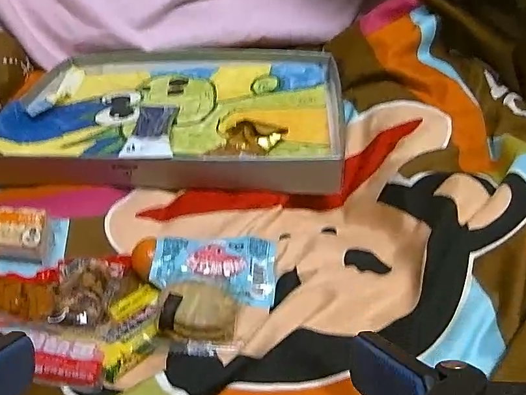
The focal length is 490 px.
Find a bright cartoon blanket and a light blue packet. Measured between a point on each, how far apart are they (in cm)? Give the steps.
Bright cartoon blanket: pixel (446, 259), depth ~ 26.0 cm
Light blue packet: pixel (216, 268), depth ~ 34.7 cm
Offset in the image plane ~ 13.4 cm
Depth offset = 34.7 - 26.0 = 8.7 cm
Total distance = sqrt(offset in the image plane**2 + depth offset**2) = sqrt(13.4**2 + 8.7**2) = 16.0 cm
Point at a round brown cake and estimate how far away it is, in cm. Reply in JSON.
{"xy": [202, 322], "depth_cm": 28.1}
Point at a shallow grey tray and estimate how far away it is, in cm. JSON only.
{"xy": [159, 174], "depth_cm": 41.0}
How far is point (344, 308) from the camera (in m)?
0.263
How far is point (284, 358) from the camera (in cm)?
24.4
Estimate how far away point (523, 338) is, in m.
0.202
